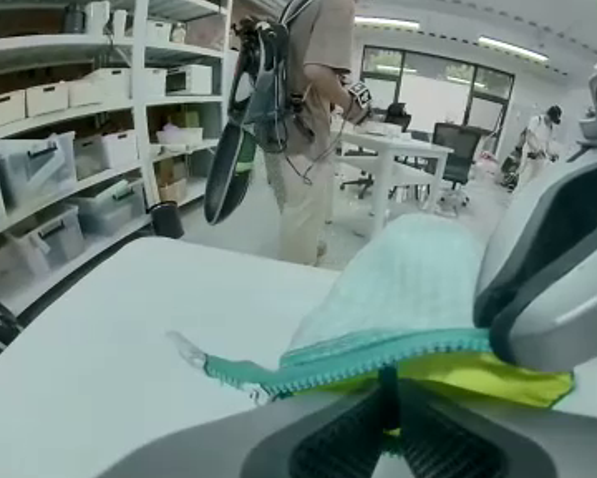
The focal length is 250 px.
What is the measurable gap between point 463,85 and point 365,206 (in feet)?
13.519

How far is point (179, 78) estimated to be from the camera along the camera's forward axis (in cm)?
207.0

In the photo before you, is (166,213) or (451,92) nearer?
(166,213)

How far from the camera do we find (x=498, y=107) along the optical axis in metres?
3.859

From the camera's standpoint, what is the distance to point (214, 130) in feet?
8.442

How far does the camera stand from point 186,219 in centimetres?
231.3

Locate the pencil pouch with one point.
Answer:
(400,286)

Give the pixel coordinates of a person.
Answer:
(322, 68)

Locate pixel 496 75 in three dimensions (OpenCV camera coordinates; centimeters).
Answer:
(375.0, -359.2, 360.7)

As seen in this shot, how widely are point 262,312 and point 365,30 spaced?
6.265 metres

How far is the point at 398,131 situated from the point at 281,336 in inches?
75.67

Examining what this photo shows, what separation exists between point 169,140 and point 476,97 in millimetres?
5475

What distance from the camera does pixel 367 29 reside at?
4383mm

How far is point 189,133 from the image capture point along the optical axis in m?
2.141

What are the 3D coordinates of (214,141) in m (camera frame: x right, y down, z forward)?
(-0.847, -0.938, 2.492)

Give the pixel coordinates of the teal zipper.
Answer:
[332, 360]

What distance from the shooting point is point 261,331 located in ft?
0.681

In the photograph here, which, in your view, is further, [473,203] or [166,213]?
[473,203]

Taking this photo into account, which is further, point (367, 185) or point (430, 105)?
point (430, 105)

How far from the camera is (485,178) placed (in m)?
3.710
